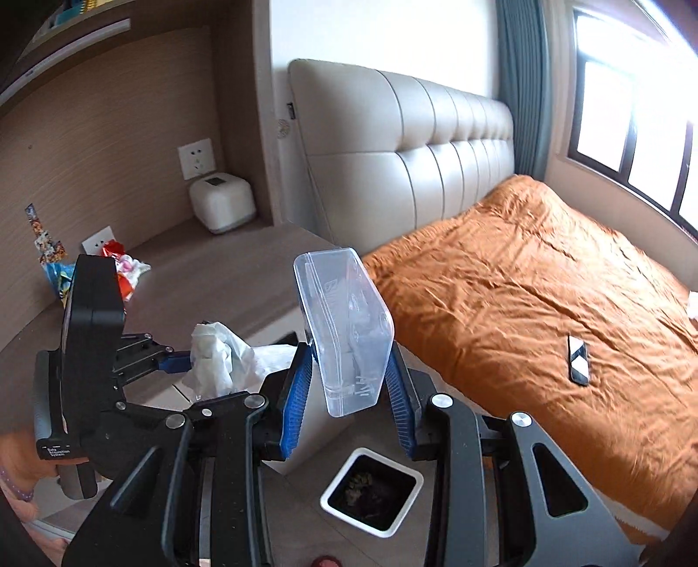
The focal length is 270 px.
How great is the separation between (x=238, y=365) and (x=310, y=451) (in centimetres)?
74.0

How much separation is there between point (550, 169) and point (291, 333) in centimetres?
219.1

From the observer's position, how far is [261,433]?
0.07 meters

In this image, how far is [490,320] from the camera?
655mm

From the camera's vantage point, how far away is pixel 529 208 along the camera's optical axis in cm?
113.2

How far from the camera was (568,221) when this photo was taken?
1.11 meters

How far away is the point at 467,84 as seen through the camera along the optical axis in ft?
3.56

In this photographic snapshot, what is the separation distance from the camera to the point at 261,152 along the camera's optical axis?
1.374ft

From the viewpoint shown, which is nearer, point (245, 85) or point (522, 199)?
point (245, 85)

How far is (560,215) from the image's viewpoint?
112.7 centimetres

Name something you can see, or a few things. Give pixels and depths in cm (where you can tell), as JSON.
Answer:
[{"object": "orange bed", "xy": [545, 297], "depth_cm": 71.0}, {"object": "white square trash bin", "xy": [372, 495], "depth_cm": 66.6}, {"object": "white box-shaped appliance", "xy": [222, 202], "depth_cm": 45.8}, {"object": "clear plastic box", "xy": [344, 327]}]

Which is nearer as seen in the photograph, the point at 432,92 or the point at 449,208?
the point at 432,92

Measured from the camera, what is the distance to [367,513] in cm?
61.8

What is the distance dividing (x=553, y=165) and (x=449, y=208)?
1395 mm

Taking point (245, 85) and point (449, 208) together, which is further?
point (449, 208)

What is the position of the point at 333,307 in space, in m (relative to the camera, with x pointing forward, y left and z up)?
(0.100, 0.006, -0.008)

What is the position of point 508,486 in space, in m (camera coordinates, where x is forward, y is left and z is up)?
(0.047, -0.043, -0.054)

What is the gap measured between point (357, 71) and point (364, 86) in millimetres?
59
